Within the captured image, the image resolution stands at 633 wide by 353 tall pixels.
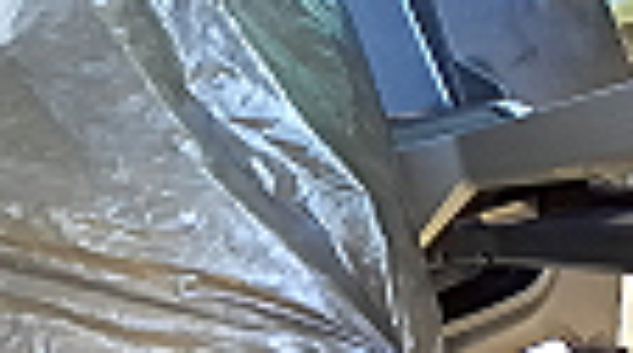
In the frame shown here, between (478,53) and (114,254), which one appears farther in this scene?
(478,53)

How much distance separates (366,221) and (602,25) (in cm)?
56.1

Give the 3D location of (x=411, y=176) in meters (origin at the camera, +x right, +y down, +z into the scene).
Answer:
(0.054, 0.000, 0.293)

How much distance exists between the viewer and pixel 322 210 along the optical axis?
0.14 meters

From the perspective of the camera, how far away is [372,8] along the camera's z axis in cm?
52.8

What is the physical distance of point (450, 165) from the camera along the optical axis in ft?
0.88

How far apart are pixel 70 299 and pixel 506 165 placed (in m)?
0.19

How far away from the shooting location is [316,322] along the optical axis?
0.12m

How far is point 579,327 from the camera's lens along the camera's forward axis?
1.636ft

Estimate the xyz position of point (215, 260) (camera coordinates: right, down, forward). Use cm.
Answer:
(-2.5, 2.1, 12.4)

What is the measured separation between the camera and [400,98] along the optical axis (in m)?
0.51

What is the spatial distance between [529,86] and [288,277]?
0.47 m

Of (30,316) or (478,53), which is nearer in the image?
(30,316)

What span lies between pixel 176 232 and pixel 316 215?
0.04 metres

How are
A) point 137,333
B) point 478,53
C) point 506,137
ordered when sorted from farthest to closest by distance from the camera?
point 478,53, point 506,137, point 137,333

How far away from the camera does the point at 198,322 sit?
0.395 feet

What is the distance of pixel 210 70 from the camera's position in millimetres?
151
